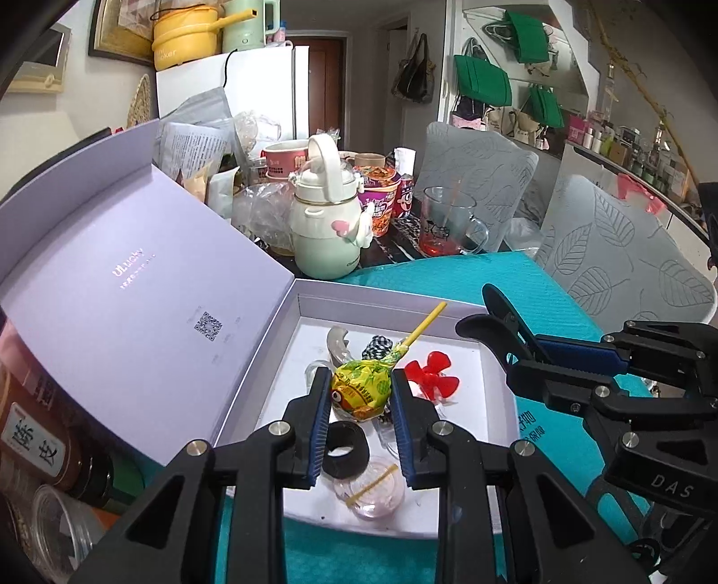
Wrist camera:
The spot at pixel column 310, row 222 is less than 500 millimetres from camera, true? yes
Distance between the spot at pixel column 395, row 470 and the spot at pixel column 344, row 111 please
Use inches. 155.9 inches
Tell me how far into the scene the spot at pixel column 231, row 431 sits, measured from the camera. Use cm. 17.8 centimetres
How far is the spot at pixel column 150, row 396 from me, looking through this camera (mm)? 139 millimetres
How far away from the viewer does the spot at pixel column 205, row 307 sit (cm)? 20.0 centimetres
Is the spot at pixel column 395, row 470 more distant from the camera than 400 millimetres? no
